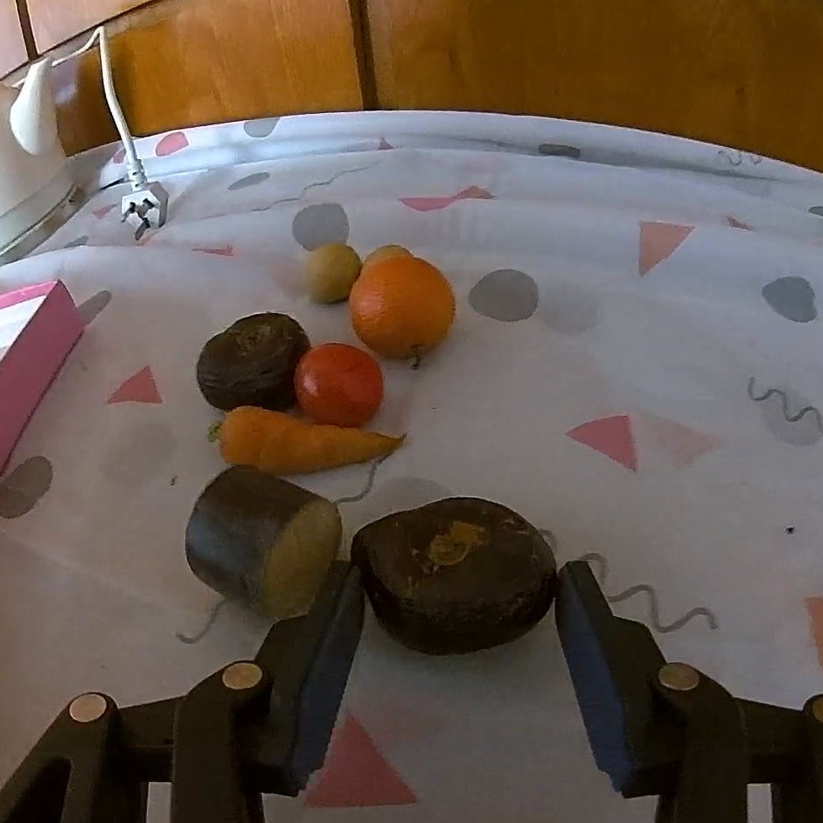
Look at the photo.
The orange at pixel x=399, y=300 measures 3.8 centimetres across.
From the look of it, the orange at pixel x=399, y=300 is 18.4 centimetres from the camera.
